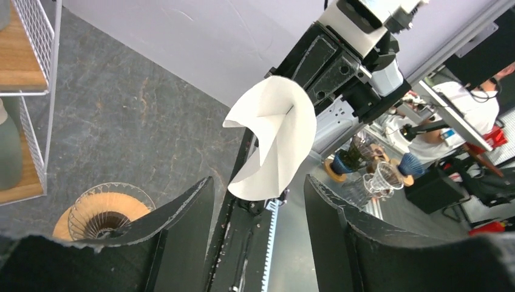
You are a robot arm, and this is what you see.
Query: Determine if the end effector, advanced 3.1 centimeters along its pointing direction, would still be short of the paper at <272, 109>.
Result: yes
Query: State whether the paper at <272, 109> appears left or right of the gripper.
Result: right
